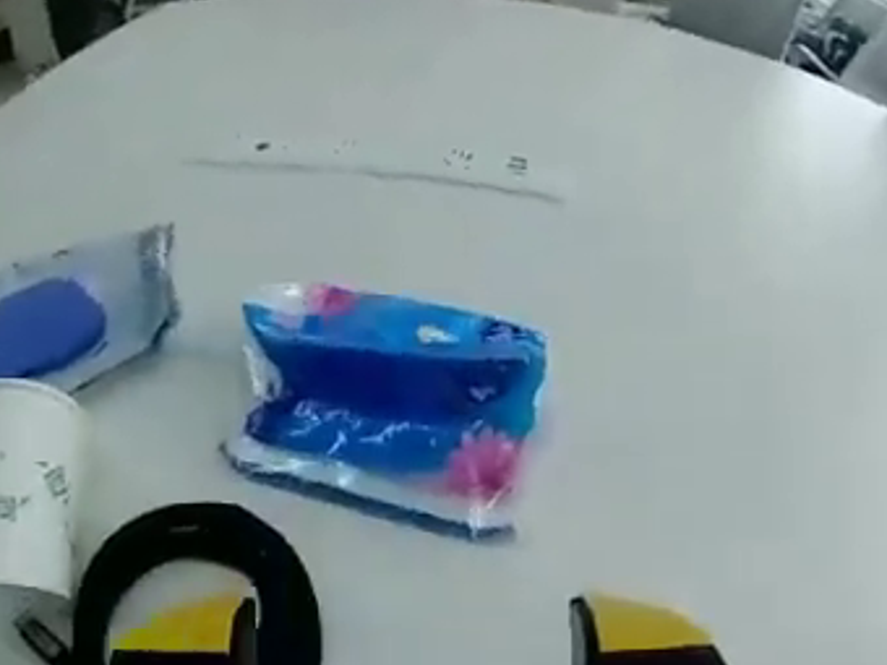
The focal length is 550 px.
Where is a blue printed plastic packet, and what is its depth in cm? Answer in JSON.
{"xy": [392, 410], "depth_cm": 23.0}
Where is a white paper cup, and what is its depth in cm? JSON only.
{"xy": [16, 431], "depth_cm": 17.3}
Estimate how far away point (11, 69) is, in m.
3.133
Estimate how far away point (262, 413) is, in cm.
22.9
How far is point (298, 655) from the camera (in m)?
0.172
